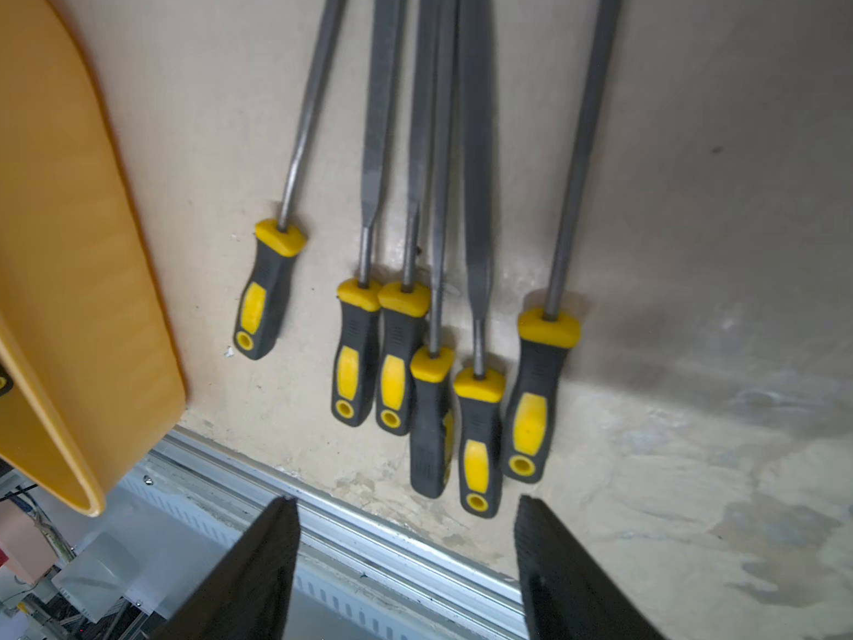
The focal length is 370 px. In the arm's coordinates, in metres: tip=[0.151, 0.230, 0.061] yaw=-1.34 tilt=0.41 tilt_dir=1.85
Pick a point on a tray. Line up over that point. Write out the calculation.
Tray: pixel (30, 215)
Going straight down, the gripper lands at: (457, 414)
Offset right in the picture ≈ -0.149 m
Offset up in the picture ≈ 0.058 m
Picture right, in the arm's axes = (cos(yaw), sin(yaw)) = (cos(-1.34), sin(-1.34)) = (0.229, -0.973)
Picture up, in the arm's axes = (-sin(yaw), cos(yaw)) = (0.973, 0.229)
Move = offset right * picture right + offset up * picture up = -0.149 * (0.229, -0.973) + 0.058 * (0.973, 0.229) = (0.022, 0.158) m
New position = tip + move = (0.151, 0.230) + (0.022, 0.158) = (0.173, 0.388) m
Distance to move = sqrt(0.022^2 + 0.158^2) = 0.160 m
Lined up to begin with (within 0.02 m)? 0.160 >= 0.02, so no
